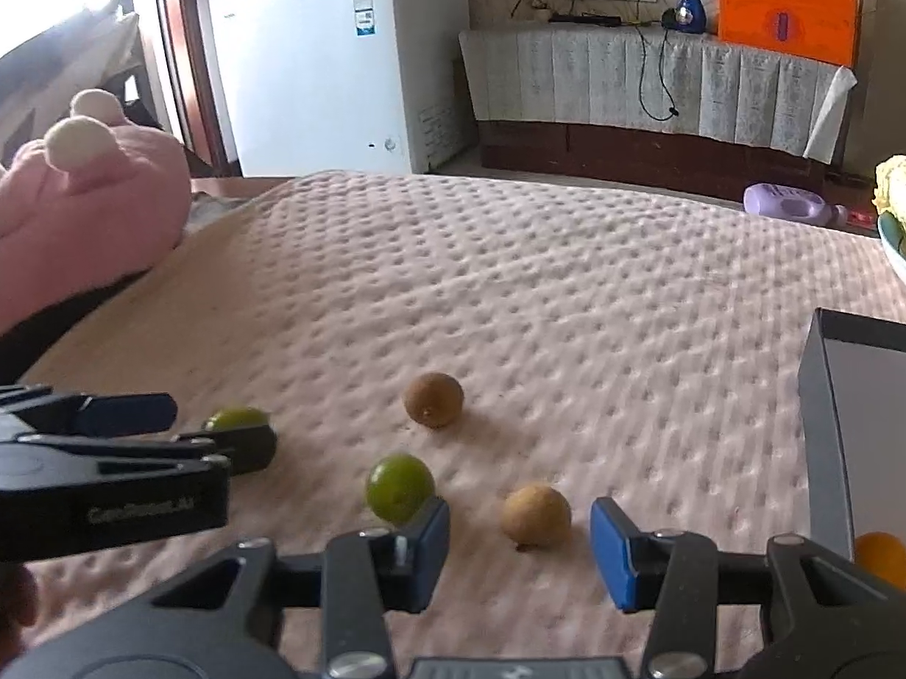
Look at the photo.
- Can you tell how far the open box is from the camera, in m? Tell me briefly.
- Close to 0.188 m.
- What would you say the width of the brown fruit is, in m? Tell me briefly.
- About 0.026 m across.
